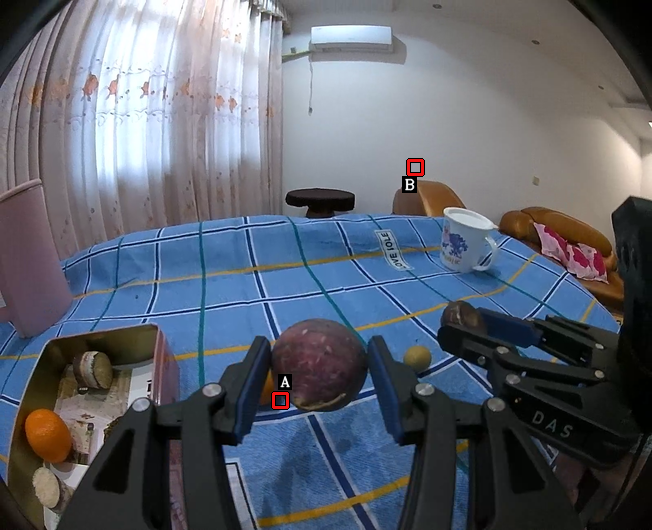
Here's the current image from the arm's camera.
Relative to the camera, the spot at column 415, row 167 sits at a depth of 2171 millimeters.
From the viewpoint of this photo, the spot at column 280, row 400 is 176 millimeters away.
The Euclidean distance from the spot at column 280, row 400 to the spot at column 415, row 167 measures 2530 millimeters.
